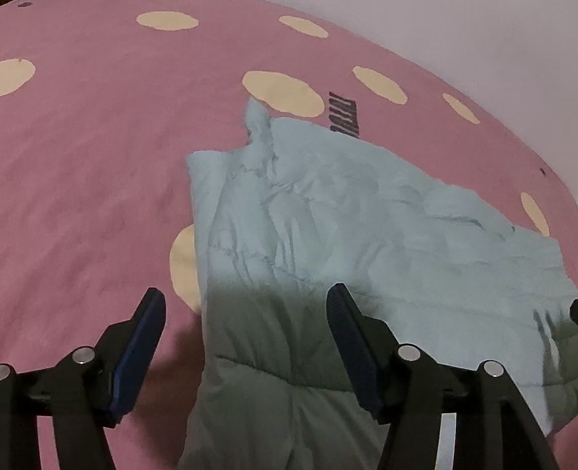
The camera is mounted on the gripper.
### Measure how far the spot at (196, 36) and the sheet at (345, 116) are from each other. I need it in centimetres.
approx 25.0 cm

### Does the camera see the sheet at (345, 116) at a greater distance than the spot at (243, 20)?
No

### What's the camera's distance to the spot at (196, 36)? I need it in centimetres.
38.2 cm from the camera.

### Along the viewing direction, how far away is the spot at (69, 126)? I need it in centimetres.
That's 21.3 cm.

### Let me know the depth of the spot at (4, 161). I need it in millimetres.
The camera is 168 mm from the spot at (4, 161).

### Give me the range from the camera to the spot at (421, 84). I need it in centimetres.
I'd say 57.3 cm.

